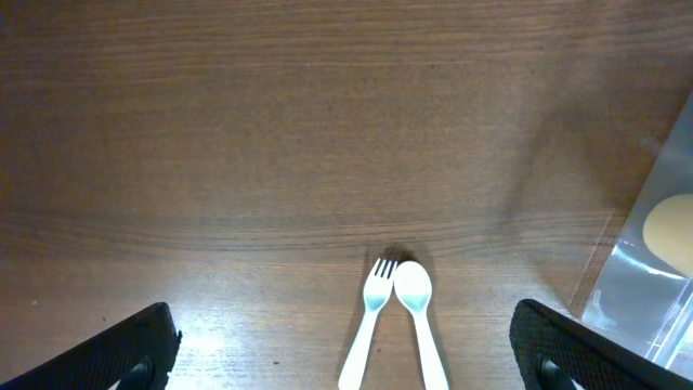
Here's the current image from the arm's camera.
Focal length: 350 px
What's the camera's distance to the fork at (366,317)?
The z-distance from the camera to the fork at (366,317) is 33.7cm.
How far away does the point at (143,371) sit from the point where this was shot?
The range from the camera to the point at (143,371) is 8.1cm.
Next: the point at (622,356) or the point at (371,259), which is closer to the camera?
Between the point at (622,356) and the point at (371,259), the one more in the foreground is the point at (622,356).
Please report the distance between the lens and the point at (325,352).
From the lens, the point at (325,352) is about 36.2cm away.
How far back from the lens is the point at (577,154)?
The point at (577,154) lies at roughly 29.0cm from the camera.
distance from camera to the point at (413,105)?
The estimated depth of the point at (413,105) from the camera is 29.6cm.
